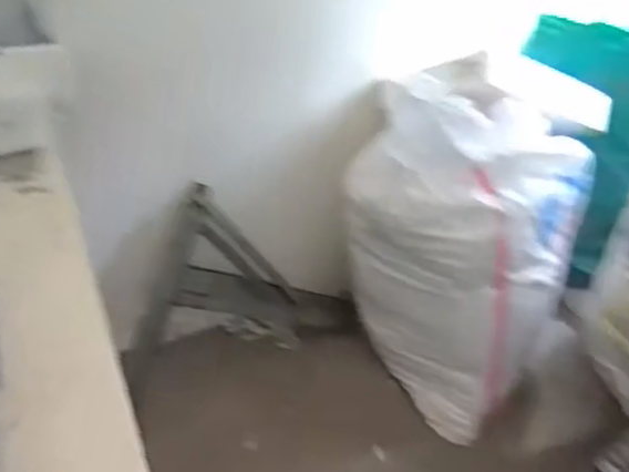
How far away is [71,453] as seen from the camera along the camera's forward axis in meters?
0.654

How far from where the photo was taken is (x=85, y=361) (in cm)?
73.9

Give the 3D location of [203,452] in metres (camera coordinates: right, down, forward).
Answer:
(-0.258, 0.502, 1.632)

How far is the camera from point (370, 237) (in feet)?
4.765

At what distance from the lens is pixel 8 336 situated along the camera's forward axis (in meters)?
0.762

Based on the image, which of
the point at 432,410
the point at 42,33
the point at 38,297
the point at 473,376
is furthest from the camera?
the point at 432,410

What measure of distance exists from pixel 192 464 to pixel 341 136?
0.834 meters

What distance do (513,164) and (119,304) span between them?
902 millimetres

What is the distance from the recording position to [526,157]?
1380 millimetres

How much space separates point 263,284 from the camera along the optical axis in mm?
1652

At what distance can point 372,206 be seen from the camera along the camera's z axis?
139.1 centimetres

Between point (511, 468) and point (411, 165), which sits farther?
point (511, 468)

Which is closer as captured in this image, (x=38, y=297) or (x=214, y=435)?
(x=38, y=297)

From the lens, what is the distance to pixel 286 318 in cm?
171.0

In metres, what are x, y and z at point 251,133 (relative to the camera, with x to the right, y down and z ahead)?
(-0.181, -0.296, 2.031)

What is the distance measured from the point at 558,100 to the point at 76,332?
1.224 m

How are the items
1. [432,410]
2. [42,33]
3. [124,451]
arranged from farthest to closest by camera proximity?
[432,410]
[42,33]
[124,451]

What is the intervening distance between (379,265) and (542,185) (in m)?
0.359

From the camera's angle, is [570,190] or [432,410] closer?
[570,190]

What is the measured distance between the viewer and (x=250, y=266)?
1.624 m

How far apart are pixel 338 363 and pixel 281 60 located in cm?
86.3

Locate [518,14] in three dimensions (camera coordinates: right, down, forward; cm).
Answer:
(54.8, -59.3, 189.9)

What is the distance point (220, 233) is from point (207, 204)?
0.070 meters
